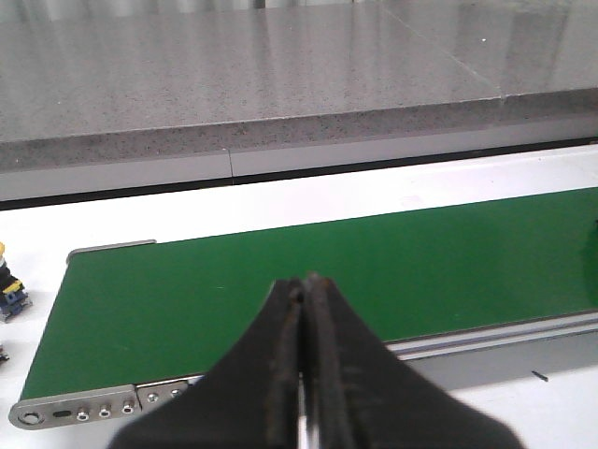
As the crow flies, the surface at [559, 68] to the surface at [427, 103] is 26 centimetres.
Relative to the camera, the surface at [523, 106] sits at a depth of 63 centimetres.
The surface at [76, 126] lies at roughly 58 centimetres from the camera.
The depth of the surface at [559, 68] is 71 centimetres.
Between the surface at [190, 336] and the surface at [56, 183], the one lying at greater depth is the surface at [56, 183].
